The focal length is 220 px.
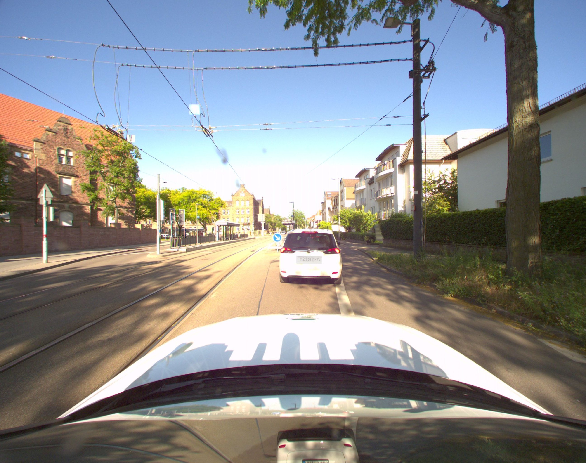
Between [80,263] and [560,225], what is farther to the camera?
[80,263]

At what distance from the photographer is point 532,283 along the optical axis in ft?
13.6

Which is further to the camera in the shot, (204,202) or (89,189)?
(204,202)

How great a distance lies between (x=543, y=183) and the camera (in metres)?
11.3

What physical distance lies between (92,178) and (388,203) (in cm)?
4044

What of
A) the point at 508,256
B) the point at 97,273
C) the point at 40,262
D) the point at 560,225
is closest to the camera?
the point at 508,256

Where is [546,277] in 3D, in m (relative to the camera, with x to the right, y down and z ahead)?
(5.07, 0.95, 4.45)

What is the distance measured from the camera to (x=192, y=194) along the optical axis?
2078 inches

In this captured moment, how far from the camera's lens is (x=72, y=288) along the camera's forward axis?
6.50 meters

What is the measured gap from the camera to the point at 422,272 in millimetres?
6548

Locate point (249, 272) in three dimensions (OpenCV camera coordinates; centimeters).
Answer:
(-181, 160, 834)

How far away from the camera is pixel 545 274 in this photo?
433 cm

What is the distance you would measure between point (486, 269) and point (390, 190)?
74.4ft

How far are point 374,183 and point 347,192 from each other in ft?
55.6

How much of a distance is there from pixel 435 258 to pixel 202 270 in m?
8.61

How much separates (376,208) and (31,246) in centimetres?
3409

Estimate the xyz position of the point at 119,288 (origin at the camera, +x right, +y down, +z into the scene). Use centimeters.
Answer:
(-508, 164, 627)

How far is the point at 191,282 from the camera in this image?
21.9ft

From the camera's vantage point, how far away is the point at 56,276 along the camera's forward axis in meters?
8.25

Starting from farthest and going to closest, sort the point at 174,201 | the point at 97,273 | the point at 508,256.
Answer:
the point at 174,201 → the point at 97,273 → the point at 508,256

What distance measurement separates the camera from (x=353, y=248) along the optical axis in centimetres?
1955

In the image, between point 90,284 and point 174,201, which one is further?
point 174,201

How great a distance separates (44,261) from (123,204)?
3011 centimetres
